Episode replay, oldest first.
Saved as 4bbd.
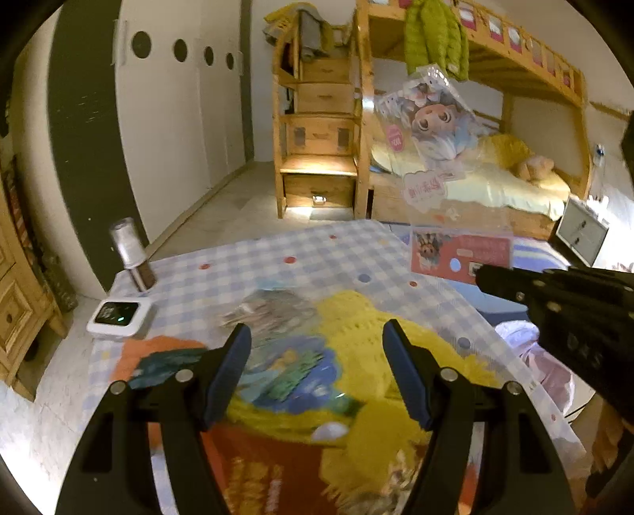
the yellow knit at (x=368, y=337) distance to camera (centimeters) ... 16
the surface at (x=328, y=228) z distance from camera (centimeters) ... 38
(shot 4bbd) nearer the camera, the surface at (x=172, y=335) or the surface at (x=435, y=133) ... surface at (x=435, y=133)
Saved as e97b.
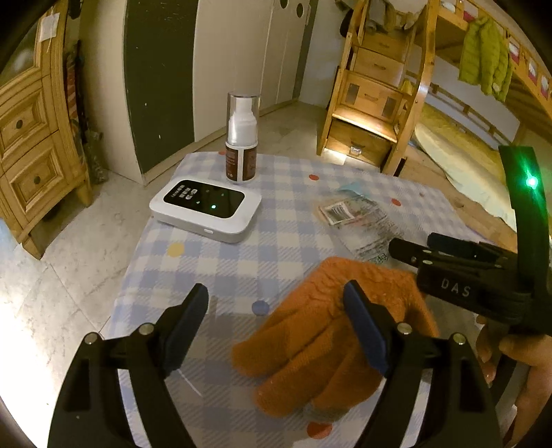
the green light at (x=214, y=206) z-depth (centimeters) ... 17
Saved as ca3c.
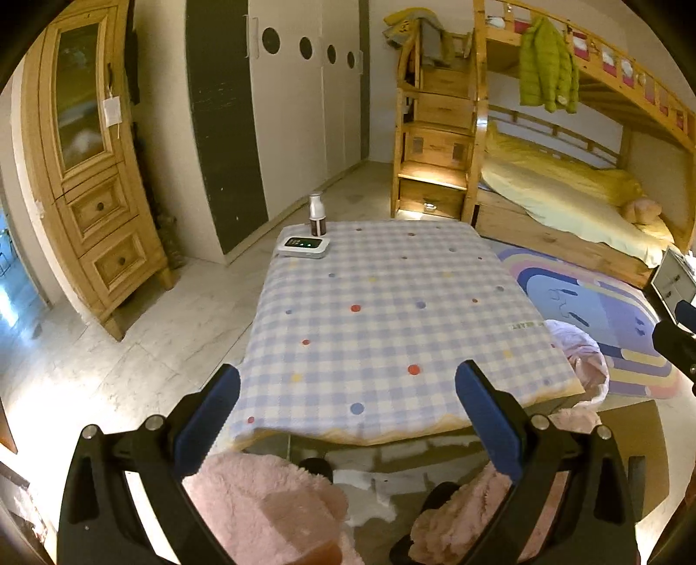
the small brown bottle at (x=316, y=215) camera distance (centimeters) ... 52
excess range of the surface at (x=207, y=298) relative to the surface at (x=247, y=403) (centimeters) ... 77
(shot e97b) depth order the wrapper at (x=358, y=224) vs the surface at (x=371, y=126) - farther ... surface at (x=371, y=126)
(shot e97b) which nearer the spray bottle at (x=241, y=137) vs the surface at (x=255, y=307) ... surface at (x=255, y=307)
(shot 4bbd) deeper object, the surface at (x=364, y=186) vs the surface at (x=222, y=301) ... surface at (x=364, y=186)
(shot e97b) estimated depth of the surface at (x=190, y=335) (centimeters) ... 8
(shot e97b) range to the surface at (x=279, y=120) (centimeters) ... 159
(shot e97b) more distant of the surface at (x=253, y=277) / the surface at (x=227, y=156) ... surface at (x=227, y=156)
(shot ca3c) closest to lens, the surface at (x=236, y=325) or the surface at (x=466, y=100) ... surface at (x=236, y=325)
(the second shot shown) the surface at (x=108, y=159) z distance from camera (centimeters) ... 81
